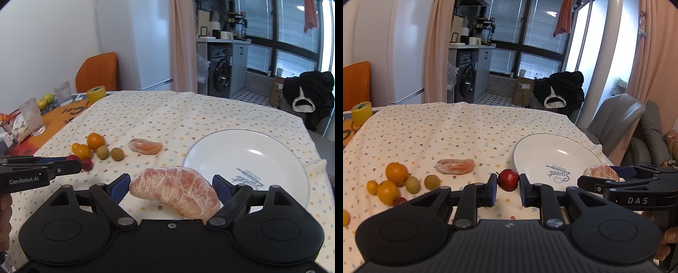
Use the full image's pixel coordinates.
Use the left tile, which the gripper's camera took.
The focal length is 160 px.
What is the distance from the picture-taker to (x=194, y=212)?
10.6 cm

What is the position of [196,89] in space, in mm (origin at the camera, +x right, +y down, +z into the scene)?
(214, -457, 1374)

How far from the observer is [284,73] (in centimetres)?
192.2

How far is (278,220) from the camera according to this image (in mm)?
48

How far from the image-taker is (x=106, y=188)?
3.94 inches

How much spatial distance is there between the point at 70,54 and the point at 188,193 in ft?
4.733

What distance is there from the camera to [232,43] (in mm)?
1658

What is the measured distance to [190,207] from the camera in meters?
0.109

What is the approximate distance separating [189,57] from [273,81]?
173.3 centimetres

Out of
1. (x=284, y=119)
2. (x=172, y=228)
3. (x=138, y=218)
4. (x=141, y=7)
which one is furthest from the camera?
(x=141, y=7)

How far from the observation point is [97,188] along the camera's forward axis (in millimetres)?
84

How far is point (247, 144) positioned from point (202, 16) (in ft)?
5.374

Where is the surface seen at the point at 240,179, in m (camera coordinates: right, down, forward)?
(0.111, 0.065, 0.234)

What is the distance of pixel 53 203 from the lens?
6.1cm

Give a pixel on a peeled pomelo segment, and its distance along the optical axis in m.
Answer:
[178, 189], 0.120 m

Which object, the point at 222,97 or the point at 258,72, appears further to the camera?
the point at 258,72

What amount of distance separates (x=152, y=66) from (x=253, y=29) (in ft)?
7.206

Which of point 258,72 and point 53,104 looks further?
point 258,72
